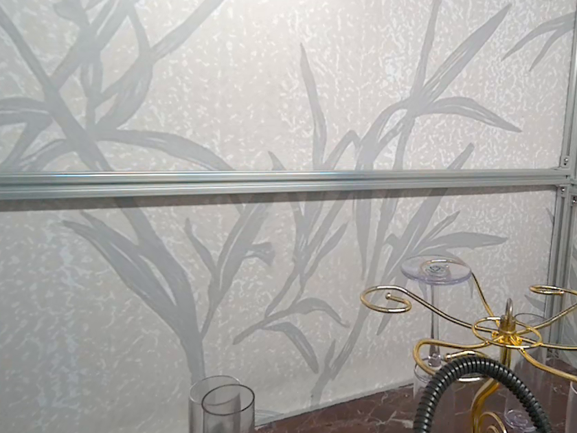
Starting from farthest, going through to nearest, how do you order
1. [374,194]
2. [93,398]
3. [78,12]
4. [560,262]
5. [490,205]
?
[560,262] > [490,205] > [374,194] > [93,398] > [78,12]

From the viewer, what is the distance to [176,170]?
73.6 centimetres

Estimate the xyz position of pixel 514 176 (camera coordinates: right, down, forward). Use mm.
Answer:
(488, -80, 922)

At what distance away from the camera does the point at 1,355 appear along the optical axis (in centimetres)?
71.3

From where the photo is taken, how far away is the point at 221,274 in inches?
31.01

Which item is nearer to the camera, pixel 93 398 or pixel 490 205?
pixel 93 398

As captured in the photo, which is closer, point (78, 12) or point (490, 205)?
point (78, 12)

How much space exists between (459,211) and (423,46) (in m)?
0.321

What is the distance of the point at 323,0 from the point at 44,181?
0.474m

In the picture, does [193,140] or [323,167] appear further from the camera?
[323,167]

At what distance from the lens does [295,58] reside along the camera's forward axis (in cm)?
75.5

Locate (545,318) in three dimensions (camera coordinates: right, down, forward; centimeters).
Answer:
(63.4, 23.5, 105.0)

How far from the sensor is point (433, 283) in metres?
0.420

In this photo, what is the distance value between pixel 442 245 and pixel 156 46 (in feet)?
2.028

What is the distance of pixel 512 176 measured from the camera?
3.028 feet

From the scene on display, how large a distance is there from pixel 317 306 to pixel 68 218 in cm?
41.1

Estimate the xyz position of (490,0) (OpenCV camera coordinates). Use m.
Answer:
(0.402, -0.402, 0.845)

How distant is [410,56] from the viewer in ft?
2.682

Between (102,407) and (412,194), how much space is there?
0.607 metres

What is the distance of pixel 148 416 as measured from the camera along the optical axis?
792 millimetres

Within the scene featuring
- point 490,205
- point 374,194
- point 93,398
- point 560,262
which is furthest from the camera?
point 560,262

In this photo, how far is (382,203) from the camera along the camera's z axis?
856 mm

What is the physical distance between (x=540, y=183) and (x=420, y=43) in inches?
16.35
